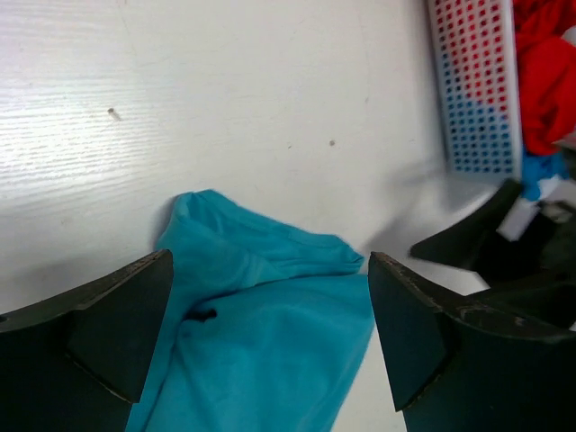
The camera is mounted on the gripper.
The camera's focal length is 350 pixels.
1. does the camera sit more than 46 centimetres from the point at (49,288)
No
